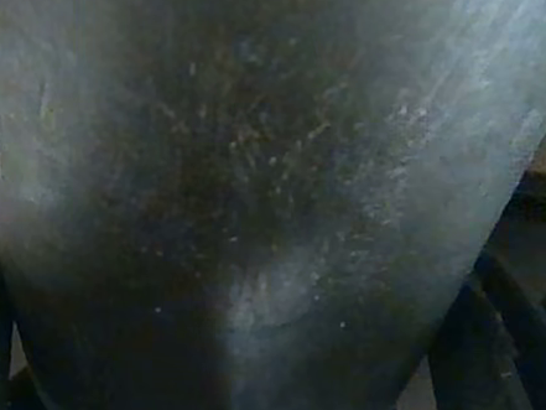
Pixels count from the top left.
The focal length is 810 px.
Estimate the camera's range to point (514, 368). Report lengths in mm.
Answer:
~77 mm.
Is the gap between the camera and the dark cup at pixel (227, 134) smaller than 90 mm? Reply YES or NO.
Answer:
YES.
How far is point (82, 326) located from the dark cup at pixel (227, 134) (mm)?
Answer:
~27 mm.
Tell me the distance from the viewpoint to point (13, 165). Report lengths in mm.
Answer:
~59 mm.
Is point (265, 367) out past 33 mm from the camera? Reply YES or NO.
Answer:
YES.
What's the z-distance of point (82, 326) from the camera (mm)?
Answer:
~69 mm.
